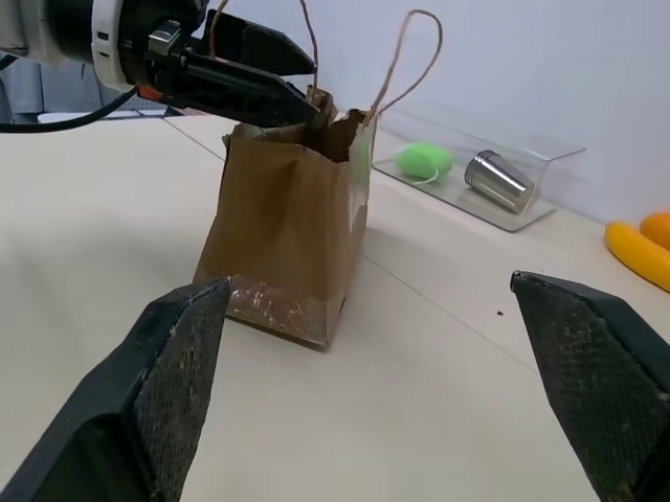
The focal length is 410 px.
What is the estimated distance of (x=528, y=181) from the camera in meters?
0.55

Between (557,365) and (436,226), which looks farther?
(436,226)

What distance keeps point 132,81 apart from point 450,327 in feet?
0.90

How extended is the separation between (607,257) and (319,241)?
0.42m

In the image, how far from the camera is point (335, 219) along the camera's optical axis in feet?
0.84

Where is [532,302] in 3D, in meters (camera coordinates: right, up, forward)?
(0.046, -0.011, 0.093)

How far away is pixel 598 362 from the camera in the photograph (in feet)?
0.23

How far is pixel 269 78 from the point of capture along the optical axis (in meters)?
0.20

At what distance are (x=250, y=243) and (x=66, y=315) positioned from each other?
13.3cm

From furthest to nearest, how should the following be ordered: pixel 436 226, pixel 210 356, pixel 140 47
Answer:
pixel 436 226
pixel 140 47
pixel 210 356

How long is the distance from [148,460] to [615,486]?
0.244 ft

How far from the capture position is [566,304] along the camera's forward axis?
0.08m

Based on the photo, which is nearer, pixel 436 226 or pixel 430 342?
pixel 430 342

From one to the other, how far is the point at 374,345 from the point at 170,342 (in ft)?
0.79

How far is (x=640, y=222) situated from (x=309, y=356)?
536 mm

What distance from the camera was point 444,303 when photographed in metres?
0.36

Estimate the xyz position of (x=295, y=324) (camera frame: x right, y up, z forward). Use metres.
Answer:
(-0.023, -0.049, 0.280)

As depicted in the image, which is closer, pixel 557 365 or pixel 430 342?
pixel 557 365

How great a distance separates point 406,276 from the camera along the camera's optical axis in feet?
1.27

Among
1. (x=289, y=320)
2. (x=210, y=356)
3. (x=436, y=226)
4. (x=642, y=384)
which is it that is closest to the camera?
(x=642, y=384)

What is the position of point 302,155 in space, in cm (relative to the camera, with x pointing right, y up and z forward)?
(-1.6, 5.6, 23.8)

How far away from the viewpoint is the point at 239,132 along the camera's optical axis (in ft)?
0.79

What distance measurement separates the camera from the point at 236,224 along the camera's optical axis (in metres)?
0.27
